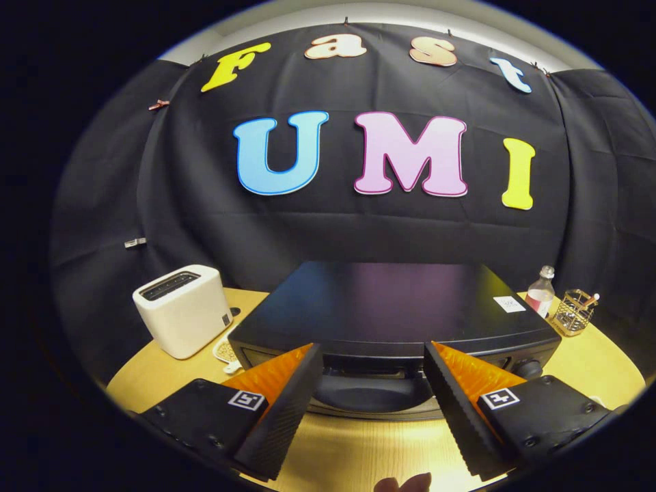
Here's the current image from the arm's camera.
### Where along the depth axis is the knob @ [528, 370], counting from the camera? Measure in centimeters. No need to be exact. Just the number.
11

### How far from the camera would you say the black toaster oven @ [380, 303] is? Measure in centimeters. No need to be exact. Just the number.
24

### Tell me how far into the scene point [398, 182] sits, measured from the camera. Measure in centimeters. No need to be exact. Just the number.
65

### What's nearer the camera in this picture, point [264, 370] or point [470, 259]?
point [264, 370]

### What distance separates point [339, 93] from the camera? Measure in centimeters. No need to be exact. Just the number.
59

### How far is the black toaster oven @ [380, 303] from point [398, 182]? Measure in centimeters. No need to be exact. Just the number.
53

